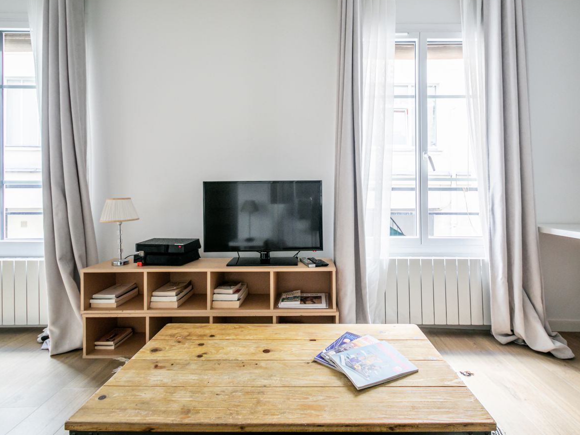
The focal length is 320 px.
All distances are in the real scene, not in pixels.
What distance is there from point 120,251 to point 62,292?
0.53 m

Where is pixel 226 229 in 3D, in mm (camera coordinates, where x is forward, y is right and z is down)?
(2186, -427, 83)

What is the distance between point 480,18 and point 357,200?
62.0 inches

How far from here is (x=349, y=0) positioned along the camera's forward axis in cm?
216

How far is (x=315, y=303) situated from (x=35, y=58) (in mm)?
2533

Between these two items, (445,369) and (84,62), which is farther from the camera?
(84,62)

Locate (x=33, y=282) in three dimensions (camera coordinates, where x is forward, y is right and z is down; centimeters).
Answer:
(240, -186, 47)

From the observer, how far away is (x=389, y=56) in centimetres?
224

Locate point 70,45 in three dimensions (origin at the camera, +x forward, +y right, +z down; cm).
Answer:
(222, -148, -116)

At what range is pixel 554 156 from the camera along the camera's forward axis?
2.33 m

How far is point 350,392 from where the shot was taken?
1.00m

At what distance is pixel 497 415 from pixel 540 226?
134cm

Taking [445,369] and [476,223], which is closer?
[445,369]

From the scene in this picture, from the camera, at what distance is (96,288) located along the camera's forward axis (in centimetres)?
218

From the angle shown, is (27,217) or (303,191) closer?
(303,191)

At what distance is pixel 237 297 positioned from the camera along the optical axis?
206cm

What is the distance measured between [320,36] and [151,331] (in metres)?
2.34

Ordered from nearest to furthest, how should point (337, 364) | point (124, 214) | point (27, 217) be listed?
point (337, 364) → point (124, 214) → point (27, 217)

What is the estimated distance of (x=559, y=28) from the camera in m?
2.31

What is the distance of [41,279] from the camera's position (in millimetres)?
2405

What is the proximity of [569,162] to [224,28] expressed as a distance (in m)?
2.72

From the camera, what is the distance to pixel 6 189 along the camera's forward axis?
2550mm

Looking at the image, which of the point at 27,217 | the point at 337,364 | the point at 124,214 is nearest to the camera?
the point at 337,364
